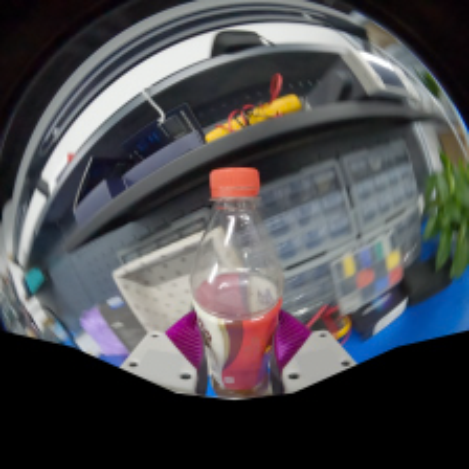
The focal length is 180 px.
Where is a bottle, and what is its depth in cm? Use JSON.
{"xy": [237, 279], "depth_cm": 8.8}
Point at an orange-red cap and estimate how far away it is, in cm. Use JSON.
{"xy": [227, 181], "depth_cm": 9.0}
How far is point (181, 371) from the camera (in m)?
0.061
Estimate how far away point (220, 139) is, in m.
0.194
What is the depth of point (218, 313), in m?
0.090
